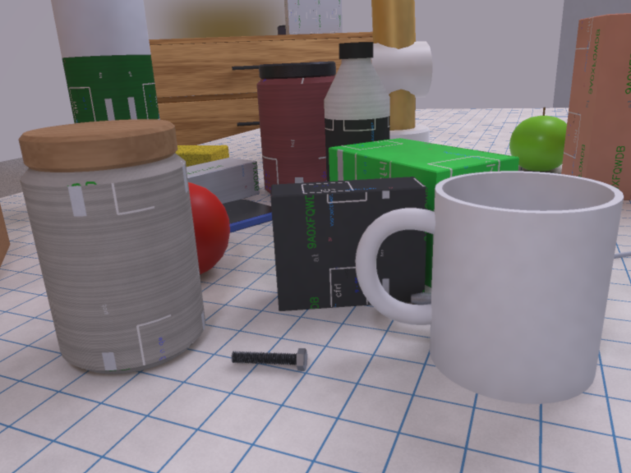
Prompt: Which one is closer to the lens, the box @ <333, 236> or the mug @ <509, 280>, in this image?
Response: Should be the mug.

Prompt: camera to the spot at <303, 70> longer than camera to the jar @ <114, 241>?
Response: Yep.

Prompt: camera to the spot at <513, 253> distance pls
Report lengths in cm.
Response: About 19.9 centimetres from the camera.

